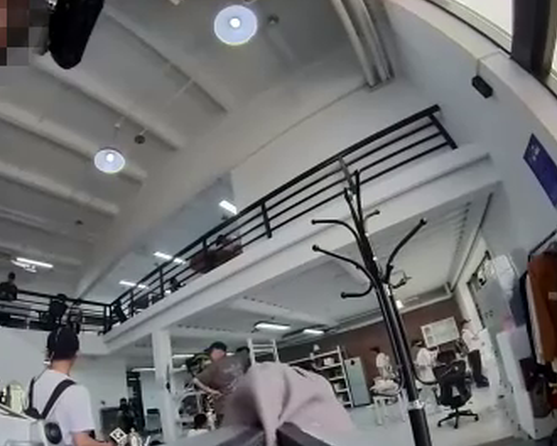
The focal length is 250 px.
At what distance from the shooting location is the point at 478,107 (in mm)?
1951

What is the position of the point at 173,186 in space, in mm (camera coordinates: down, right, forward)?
(-840, -2225, 5369)

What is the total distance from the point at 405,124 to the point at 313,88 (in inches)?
69.51

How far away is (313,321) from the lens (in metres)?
5.273

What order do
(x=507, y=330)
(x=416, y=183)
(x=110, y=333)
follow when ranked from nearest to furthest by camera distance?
(x=507, y=330), (x=416, y=183), (x=110, y=333)

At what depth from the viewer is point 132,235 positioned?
18.888ft

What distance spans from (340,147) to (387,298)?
316.1 cm

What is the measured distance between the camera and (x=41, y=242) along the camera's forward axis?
6.046 m

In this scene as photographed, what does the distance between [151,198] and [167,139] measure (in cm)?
144.7

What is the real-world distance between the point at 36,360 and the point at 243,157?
4.818 m

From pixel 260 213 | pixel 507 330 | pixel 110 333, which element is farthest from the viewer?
pixel 110 333

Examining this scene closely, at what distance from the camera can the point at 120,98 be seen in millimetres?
4230

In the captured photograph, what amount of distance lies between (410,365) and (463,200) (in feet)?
7.768

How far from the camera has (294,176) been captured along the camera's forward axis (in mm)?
3810

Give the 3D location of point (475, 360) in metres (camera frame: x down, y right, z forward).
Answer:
(2.765, 4.495, 4.324)

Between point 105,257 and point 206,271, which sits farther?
point 105,257

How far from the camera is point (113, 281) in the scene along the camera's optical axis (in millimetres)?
6840

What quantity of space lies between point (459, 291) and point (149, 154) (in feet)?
25.079

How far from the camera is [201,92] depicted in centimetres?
462.0

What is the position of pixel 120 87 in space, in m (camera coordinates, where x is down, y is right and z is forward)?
(-2.534, -2.676, 4.064)

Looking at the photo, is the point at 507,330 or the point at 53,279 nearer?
the point at 507,330

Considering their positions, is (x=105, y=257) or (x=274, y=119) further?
(x=105, y=257)

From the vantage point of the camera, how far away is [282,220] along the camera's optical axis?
3.569 metres
